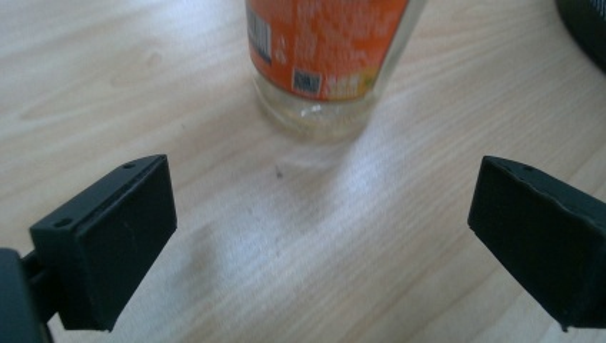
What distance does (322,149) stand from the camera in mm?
144

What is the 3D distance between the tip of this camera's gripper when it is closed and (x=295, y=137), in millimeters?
40

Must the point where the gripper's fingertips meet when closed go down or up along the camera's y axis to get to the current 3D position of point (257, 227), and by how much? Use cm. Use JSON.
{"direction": "down", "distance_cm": 2.7}

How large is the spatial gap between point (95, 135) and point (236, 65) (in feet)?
0.246

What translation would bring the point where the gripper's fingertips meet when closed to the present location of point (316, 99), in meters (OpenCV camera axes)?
(0.001, -0.024, 0.017)

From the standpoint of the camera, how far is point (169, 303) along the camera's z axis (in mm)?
111

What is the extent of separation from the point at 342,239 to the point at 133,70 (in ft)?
0.434

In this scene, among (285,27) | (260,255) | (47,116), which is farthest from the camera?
(47,116)

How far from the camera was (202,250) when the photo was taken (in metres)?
0.120

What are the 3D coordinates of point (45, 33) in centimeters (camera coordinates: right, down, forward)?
(-13.8, -7.4, 16.4)

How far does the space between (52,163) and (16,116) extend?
0.033 meters

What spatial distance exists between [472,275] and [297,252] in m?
0.070

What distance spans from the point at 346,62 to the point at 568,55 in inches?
6.35

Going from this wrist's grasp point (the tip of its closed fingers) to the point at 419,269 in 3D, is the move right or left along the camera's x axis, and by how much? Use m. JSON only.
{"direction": "right", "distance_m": 0.041}

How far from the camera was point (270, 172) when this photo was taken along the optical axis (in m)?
0.137

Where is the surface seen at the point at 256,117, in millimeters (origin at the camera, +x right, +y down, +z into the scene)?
(-22, -26, 149)

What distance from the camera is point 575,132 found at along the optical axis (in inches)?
6.17

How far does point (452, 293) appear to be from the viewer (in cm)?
12.0

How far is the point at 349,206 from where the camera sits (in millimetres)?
132

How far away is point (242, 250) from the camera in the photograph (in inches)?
4.78

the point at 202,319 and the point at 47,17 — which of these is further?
the point at 47,17

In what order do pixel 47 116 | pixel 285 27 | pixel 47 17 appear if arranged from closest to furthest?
pixel 285 27
pixel 47 116
pixel 47 17

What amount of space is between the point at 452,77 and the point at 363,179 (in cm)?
8.2

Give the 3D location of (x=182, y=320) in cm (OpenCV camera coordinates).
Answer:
(-4.3, 5.3, 11.0)

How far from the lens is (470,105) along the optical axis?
0.160 meters

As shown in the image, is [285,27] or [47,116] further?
[47,116]

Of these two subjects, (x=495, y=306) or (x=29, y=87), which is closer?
(x=495, y=306)
